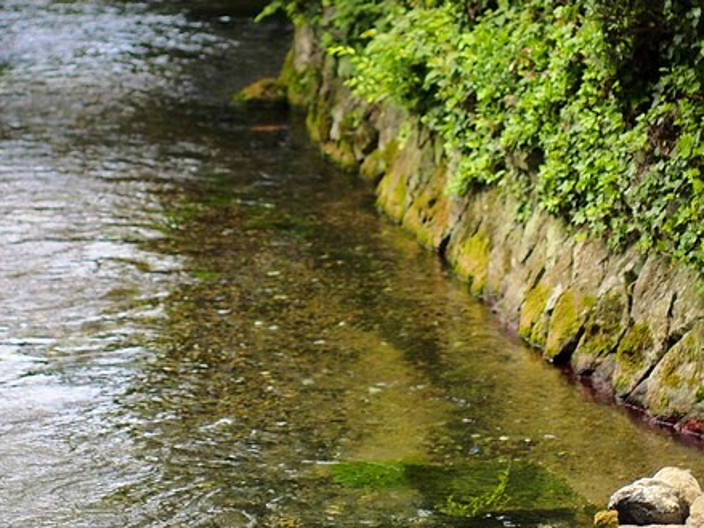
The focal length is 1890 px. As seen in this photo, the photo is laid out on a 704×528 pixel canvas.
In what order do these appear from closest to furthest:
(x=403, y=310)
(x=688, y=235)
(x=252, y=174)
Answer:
(x=688, y=235)
(x=403, y=310)
(x=252, y=174)

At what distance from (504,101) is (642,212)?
6.51ft

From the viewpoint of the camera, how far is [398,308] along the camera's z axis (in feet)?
40.1

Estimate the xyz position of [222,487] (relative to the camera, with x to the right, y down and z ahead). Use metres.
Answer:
(-0.64, 1.09, 9.28)

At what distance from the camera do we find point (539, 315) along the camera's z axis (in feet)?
37.8

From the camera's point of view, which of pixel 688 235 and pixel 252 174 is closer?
pixel 688 235

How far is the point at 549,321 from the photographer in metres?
11.4

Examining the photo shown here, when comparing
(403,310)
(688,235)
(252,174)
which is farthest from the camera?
(252,174)

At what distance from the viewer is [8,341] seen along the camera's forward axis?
11384 mm

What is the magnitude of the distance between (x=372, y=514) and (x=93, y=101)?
32.8 feet

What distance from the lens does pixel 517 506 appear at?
9151 mm

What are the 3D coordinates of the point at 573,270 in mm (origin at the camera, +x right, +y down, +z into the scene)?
(1314, 35, 11320)

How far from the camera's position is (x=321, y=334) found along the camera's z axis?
11.7 m

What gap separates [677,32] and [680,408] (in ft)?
6.58

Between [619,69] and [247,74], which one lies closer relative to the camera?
[619,69]

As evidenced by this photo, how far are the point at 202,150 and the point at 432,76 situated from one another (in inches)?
153

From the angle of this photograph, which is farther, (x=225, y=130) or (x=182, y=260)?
(x=225, y=130)

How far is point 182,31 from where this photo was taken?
21738 mm

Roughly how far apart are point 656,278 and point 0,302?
168 inches

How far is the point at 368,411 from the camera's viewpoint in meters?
10.4

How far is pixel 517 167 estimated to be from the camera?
12.1 m

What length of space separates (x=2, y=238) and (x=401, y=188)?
304 centimetres

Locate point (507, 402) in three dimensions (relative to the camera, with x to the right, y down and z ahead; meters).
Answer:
(0.86, 0.76, 10.59)
